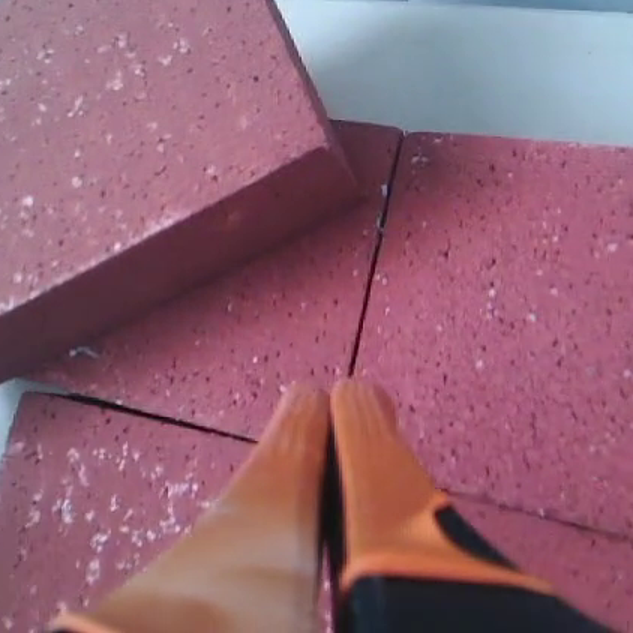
In the wrist-mounted camera's frame, is an up or a down shift needed to point at the brick @ (110, 137)?
Options: down | up
up
How far does the hand need to go straight ahead to be even with the brick @ (110, 137)?
Options: 14.0 cm | 21.4 cm
14.0 cm
The brick @ (110, 137) on the left side of the tool?
Options: No | Yes
Yes
